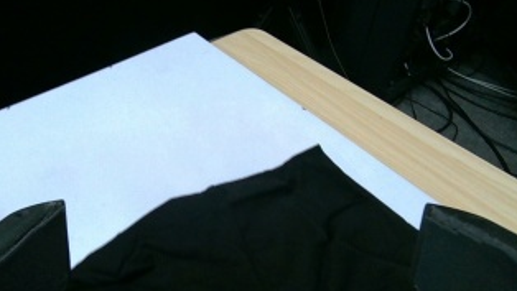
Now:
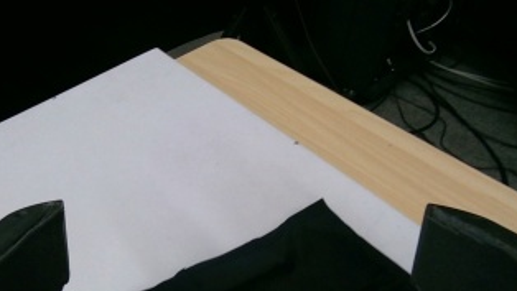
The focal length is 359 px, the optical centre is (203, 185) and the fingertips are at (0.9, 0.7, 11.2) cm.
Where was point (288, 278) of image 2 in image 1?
[288, 196]
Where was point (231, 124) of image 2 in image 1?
[252, 92]
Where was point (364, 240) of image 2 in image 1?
[347, 175]
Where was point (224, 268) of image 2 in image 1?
[242, 184]
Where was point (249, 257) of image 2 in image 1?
[261, 179]
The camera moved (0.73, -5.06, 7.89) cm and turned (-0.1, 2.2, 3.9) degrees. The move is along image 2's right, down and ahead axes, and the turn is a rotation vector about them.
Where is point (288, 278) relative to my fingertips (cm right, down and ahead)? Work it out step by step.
Same point in image 1: (288, 196)
Lens distortion: small
Corrected for the turn = (288, 196) rotated by (0.1, -2.2, -3.9) degrees = (274, 190)
Disparity in y = 190 - 278 = -88 px
Pixels from centre = 190 - 185 = 5 px
Depth = (focal length * move down - pixels from centre * move ahead) / disparity = (359 * (-5.06) - 5 * 7.89) / (-88) = (-1816.54 - 39.45) / (-88) = -1855.99 / (-88) = 21.1 cm
Right of the camera = (x - centre x) * depth / focal length = (288 - 203) * 21.1 / 359 = 5.0 cm
Down from the camera = (y - centre y) * depth / focal length = (278 - 185) * 21.1 / 359 = 5.5 cm
Offset = (right, down, depth) - fingertips = (5.0, 5.5, 21.1) - (0.9, 0.7, 11.2) = (4.1, 4.8, 9.9) cm
Is that point where the fingertips would close? no
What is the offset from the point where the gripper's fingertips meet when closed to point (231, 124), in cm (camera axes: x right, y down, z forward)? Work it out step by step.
Same point in image 1: (252, 92)
Lens distortion: small
Corrected for the turn = (252, 92) rotated by (0.1, -2.2, -3.9) degrees = (232, 89)
Disparity in y = 89 - 124 = -35 px
Pixels from centre = 89 - 185 = -96 px
Depth = (focal length * move down - pixels from centre * move ahead) / disparity = (359 * (-5.06) - (-96) * 7.89) / (-35) = (-1816.54 - (-757.44)) / (-35) = -1059.1 / (-35) = 30.3 cm
Right of the camera = (x - centre x) * depth / focal length = (231 - 203) * 30.3 / 359 = 2.4 cm
Down from the camera = (y - centre y) * depth / focal length = (124 - 185) * 30.3 / 359 = -5.1 cm
Offset = (right, down, depth) - fingertips = (2.4, -5.1, 30.3) - (0.9, 0.7, 11.2) = (1.5, -5.8, 19.1) cm
Is that point where the fingertips would close? no
